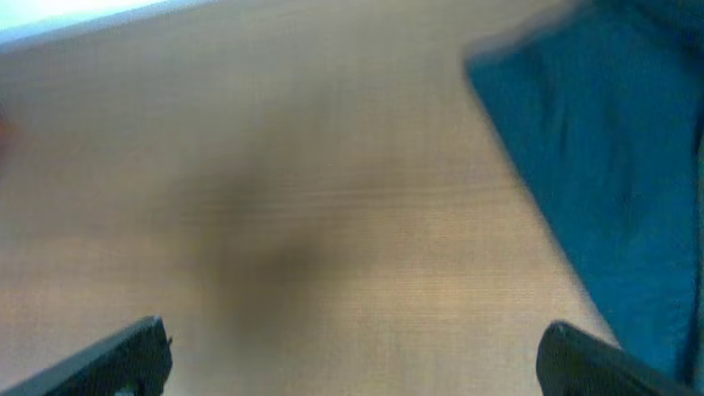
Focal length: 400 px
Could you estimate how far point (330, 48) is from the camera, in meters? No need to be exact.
0.49 meters
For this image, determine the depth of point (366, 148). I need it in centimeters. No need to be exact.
40 centimeters
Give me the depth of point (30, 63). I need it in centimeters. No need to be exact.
68 centimeters
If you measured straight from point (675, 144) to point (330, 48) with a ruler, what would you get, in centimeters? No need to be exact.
36 centimeters
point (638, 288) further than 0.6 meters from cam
no
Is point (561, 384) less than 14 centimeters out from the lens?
yes
